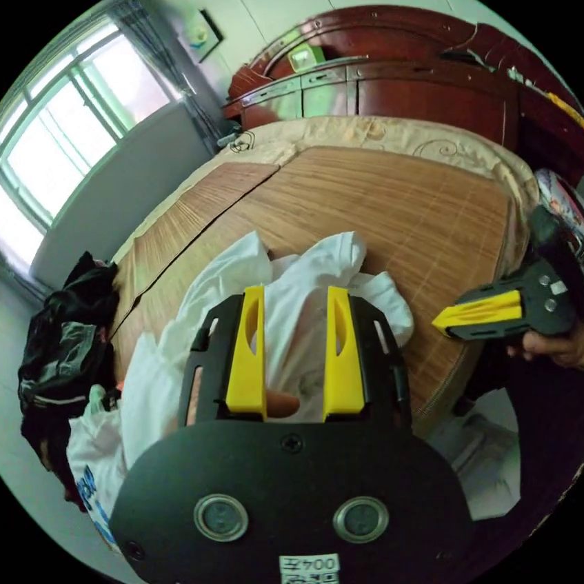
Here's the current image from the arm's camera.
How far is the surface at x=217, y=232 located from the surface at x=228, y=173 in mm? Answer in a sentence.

The vector from the surface at x=217, y=232 to the surface at x=228, y=173 has a length of 545 mm.

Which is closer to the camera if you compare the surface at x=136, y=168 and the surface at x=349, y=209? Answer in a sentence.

Of the surface at x=136, y=168 and the surface at x=349, y=209, the lower depth value goes to the surface at x=349, y=209.

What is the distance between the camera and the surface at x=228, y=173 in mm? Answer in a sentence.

The picture puts the surface at x=228, y=173 at a depth of 906 mm.

